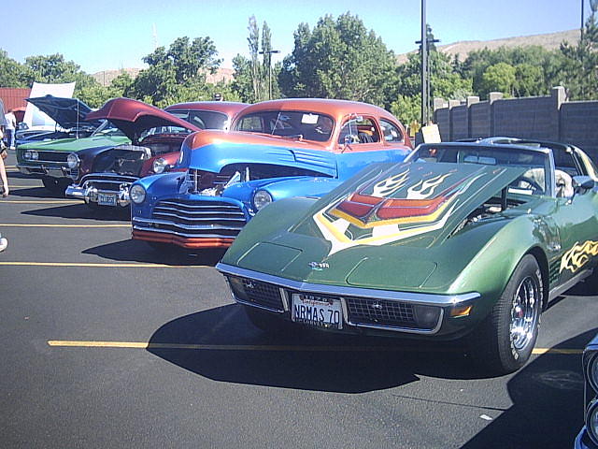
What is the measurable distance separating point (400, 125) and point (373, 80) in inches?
1934

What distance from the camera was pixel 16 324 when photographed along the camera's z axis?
5.62 meters

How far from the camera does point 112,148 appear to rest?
11484 millimetres

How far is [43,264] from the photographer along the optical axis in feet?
25.9

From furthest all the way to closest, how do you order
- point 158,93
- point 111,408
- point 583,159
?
point 158,93
point 583,159
point 111,408

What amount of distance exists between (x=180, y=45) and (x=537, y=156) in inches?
1525

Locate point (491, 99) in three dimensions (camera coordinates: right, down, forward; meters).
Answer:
(6.63, -4.31, 25.36)

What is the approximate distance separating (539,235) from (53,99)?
11.0m

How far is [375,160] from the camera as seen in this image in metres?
9.72

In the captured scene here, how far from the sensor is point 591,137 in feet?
62.7

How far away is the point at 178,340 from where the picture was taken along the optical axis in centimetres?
521

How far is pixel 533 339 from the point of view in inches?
183

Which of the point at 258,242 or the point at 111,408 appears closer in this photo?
the point at 111,408

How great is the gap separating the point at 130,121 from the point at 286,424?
24.5 feet

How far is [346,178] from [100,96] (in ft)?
121

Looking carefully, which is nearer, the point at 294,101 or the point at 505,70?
the point at 294,101

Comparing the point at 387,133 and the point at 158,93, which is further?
the point at 158,93

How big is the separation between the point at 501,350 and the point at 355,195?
5.16 feet

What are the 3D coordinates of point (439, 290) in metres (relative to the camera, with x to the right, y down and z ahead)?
(0.76, 0.36, 3.99)

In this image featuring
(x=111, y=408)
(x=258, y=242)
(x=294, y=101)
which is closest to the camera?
(x=111, y=408)

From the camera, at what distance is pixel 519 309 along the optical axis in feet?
14.9

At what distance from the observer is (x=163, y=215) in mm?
7816

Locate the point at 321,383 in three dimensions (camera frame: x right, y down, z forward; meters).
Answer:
(0.14, 0.95, 4.40)
